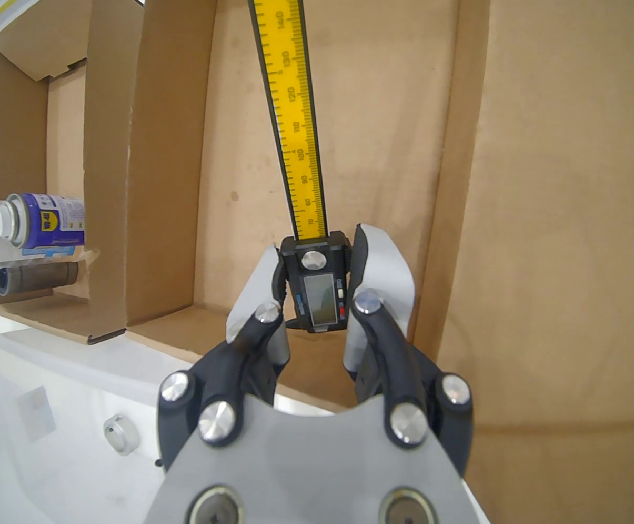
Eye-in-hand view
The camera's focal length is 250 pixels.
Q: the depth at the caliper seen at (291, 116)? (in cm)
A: 9.5
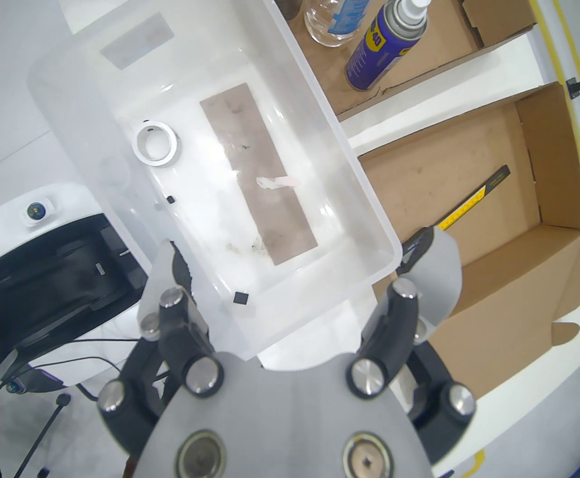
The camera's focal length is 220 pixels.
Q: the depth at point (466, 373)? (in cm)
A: 32.7
